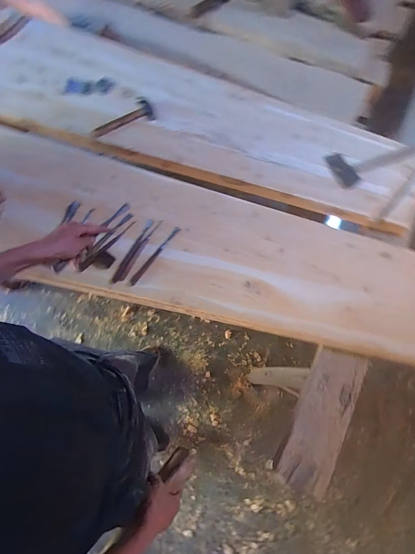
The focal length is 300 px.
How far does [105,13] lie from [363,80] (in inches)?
57.35

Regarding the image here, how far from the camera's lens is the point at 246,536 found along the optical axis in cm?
135.7

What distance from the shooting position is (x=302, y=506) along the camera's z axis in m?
1.374

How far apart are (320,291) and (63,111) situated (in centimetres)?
129.8

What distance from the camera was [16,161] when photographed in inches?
49.11

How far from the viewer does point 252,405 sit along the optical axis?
58.03 inches

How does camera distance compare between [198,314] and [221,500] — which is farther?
[221,500]

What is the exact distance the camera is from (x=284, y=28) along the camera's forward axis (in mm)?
1422

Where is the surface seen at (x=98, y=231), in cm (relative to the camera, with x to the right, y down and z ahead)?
(-25.0, -10.4, 69.5)

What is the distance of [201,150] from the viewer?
1210 mm

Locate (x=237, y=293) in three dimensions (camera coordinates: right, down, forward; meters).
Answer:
(0.102, 0.057, 1.021)

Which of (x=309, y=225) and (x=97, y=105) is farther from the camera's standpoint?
(x=97, y=105)

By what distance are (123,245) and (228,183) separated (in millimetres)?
480

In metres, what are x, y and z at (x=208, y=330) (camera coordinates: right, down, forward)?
(0.007, 0.277, 1.579)

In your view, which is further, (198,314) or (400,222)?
(400,222)

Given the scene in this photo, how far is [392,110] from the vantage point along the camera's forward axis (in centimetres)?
200.6

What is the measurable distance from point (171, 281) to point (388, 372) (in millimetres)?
1284

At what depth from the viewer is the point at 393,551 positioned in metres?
1.342

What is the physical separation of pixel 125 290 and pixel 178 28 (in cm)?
148.4

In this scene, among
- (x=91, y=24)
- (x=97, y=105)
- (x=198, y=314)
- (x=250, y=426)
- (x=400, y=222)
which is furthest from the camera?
(x=91, y=24)

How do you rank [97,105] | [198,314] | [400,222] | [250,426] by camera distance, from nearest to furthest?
[198,314], [400,222], [97,105], [250,426]

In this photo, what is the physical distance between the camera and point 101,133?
1259 mm

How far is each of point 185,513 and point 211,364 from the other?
25.93 inches
